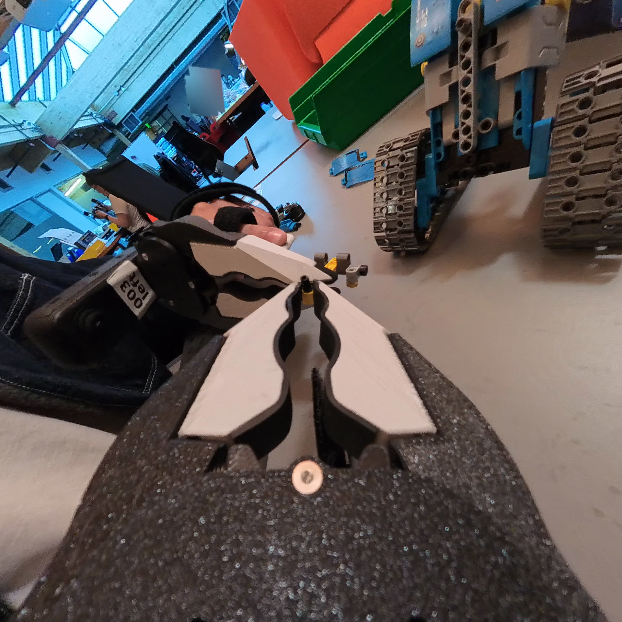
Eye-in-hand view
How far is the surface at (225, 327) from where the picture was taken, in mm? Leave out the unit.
224
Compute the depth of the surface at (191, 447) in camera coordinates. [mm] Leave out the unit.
61
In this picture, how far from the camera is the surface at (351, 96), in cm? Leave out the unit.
44.5
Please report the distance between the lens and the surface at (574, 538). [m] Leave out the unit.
0.106
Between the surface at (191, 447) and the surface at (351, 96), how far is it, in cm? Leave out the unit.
56.2
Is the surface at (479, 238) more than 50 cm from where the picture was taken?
Nope.
